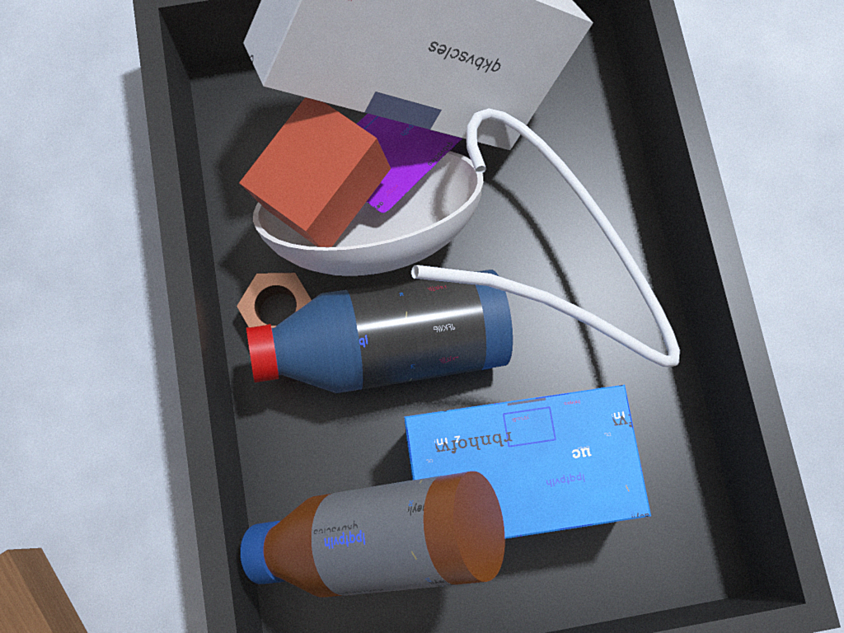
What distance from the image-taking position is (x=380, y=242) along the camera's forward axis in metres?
0.457

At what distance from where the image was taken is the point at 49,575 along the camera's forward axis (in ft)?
1.660

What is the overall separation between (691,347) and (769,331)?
0.163 ft

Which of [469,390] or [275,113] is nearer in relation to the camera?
[469,390]

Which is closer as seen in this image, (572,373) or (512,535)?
(512,535)

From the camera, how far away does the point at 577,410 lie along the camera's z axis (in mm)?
462

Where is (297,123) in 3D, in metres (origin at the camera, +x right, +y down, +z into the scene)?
(-0.065, -0.101, 0.479)

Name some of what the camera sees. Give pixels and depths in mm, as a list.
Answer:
- bottle [383, 538]: 404 mm
- box [541, 457]: 457 mm

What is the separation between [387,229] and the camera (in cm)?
53.6

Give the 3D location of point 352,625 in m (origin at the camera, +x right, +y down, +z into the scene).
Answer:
(-0.039, 0.172, 0.508)

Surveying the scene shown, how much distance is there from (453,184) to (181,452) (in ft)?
0.731

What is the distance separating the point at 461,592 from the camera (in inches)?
20.20

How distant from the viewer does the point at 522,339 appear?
1.791ft

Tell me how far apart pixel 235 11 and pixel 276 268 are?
15.1cm

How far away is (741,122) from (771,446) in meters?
0.225

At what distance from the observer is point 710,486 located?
52.7 centimetres

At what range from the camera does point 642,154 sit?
57.3 cm

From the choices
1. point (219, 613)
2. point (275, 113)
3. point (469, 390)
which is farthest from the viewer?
point (275, 113)
